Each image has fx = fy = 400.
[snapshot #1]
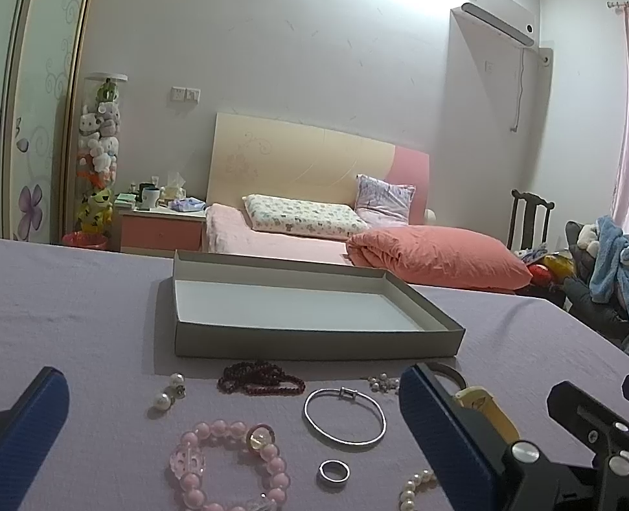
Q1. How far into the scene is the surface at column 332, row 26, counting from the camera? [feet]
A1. About 7.4 feet.

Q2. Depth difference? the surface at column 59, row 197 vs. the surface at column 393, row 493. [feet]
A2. About 5.7 feet.

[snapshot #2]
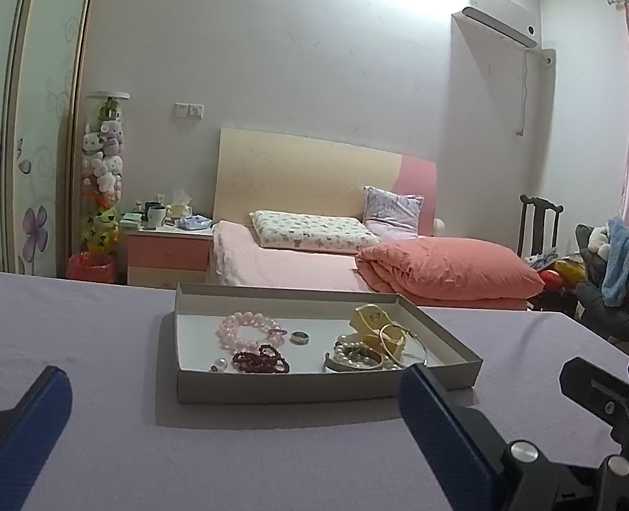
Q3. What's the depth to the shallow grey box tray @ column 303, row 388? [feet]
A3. About 1.1 feet.

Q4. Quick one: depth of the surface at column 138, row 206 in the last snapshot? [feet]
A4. About 7.1 feet.

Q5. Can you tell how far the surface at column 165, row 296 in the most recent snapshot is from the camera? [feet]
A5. About 1.7 feet.

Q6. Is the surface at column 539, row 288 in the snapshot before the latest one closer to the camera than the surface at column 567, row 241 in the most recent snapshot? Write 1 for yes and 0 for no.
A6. 1

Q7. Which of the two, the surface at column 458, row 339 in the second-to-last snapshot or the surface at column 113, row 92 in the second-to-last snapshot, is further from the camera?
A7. The surface at column 113, row 92 in the second-to-last snapshot.

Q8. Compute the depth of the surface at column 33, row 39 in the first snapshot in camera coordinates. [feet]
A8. About 3.9 feet.

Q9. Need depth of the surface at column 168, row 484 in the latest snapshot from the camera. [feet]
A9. About 0.7 feet.

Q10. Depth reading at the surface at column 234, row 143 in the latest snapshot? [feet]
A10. About 7.3 feet.

